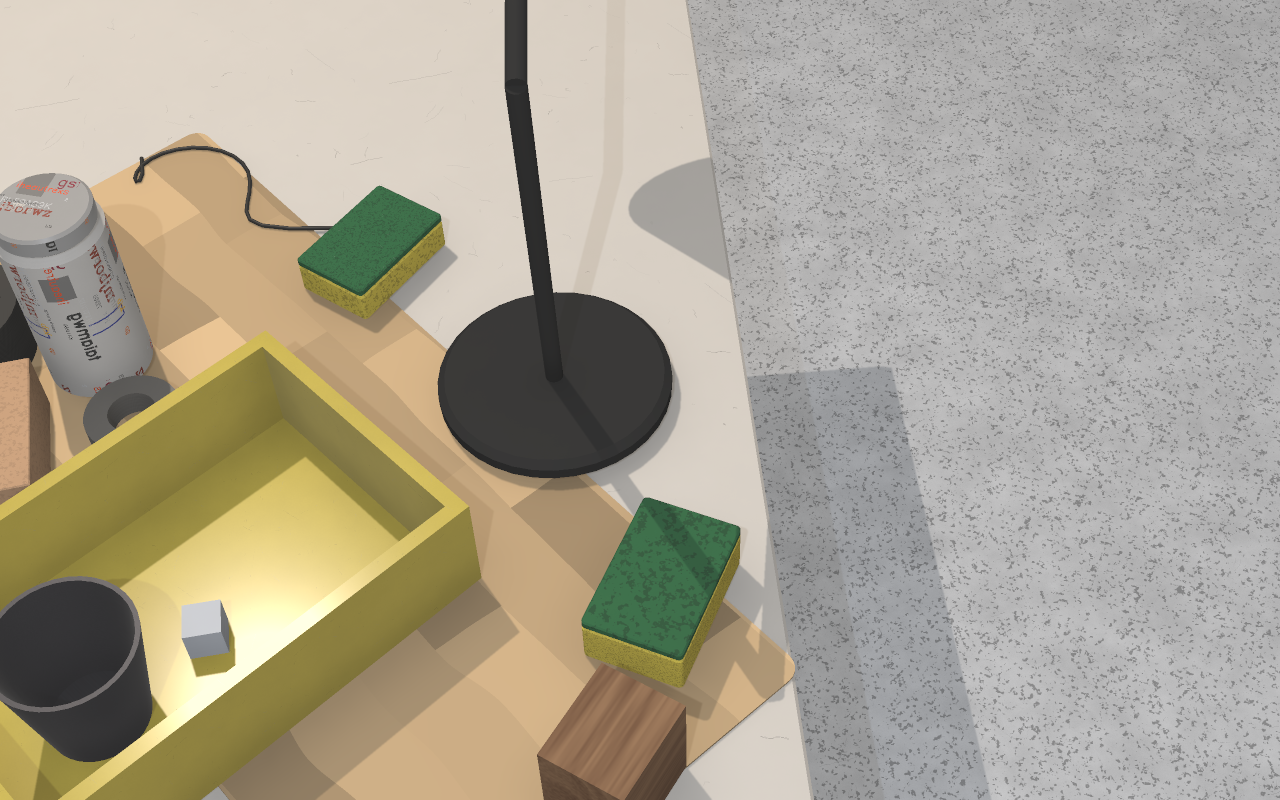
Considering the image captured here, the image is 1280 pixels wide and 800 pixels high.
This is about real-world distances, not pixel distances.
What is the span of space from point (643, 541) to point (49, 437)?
16.33 inches

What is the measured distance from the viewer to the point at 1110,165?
7.443 feet

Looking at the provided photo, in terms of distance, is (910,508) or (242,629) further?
(910,508)

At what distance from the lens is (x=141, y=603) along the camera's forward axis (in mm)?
1045

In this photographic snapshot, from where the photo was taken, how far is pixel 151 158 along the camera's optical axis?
4.288 feet

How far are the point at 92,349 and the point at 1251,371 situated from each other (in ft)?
4.676

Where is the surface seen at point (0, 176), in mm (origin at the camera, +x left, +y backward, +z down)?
(491, -1305, -172)

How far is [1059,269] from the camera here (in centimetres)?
214.8

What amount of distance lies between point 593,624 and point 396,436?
0.223 meters

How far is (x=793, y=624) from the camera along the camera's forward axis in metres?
1.822

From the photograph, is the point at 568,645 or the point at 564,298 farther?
the point at 564,298

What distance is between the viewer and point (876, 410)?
2.009m

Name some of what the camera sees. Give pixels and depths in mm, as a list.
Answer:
- sponge (661, 592): 998 mm

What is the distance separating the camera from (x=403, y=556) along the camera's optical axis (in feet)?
3.198

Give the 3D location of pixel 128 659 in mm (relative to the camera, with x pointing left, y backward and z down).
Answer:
(279, -925, 141)

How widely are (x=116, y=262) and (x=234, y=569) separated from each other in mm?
216

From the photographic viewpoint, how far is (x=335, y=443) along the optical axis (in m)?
1.084

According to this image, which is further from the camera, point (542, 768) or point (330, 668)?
point (330, 668)
